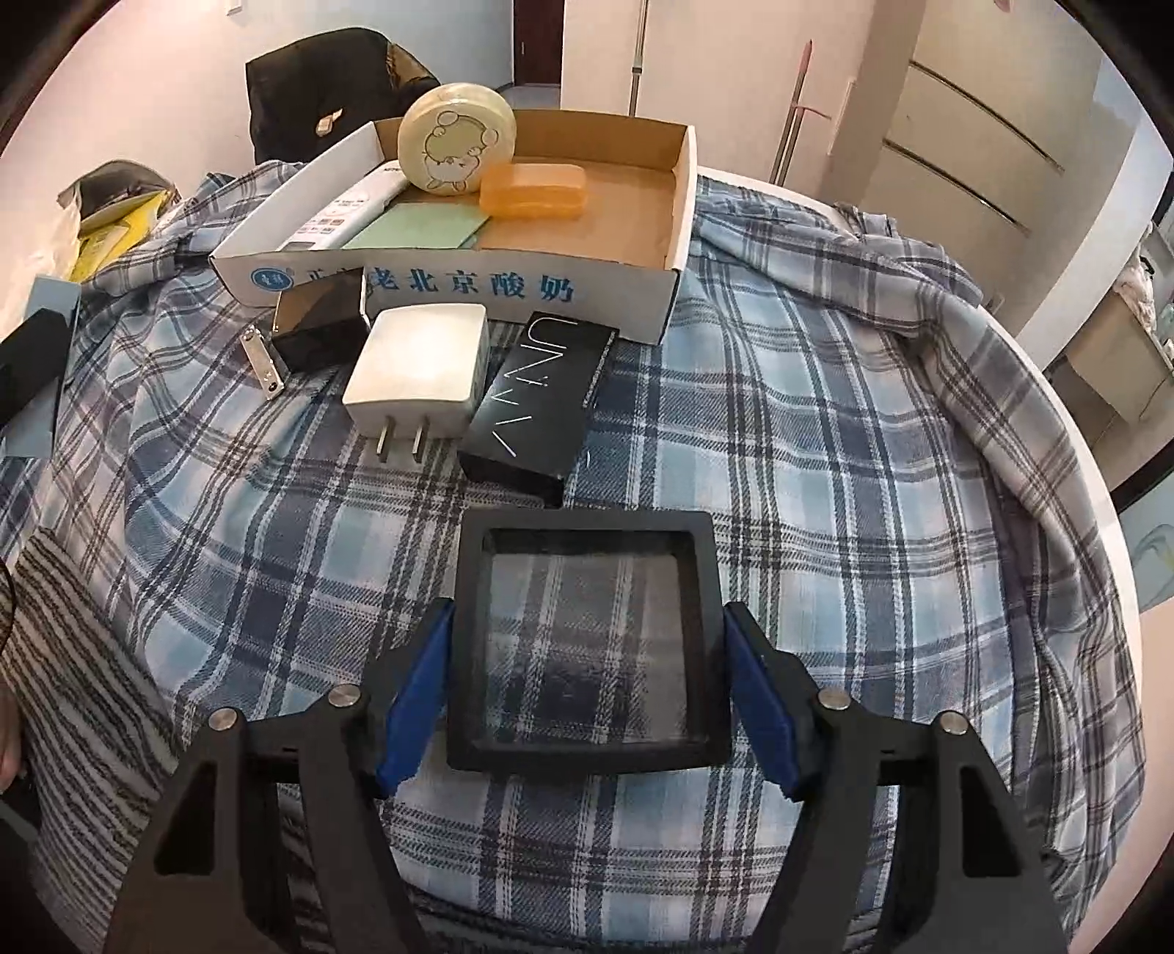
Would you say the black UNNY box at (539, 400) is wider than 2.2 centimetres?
Yes
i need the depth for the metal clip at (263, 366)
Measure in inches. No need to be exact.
6 inches
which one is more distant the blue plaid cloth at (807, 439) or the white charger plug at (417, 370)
The blue plaid cloth
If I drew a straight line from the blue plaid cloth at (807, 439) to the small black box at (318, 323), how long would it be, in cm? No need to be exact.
19 centimetres
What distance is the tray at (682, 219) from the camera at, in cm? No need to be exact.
16 centimetres
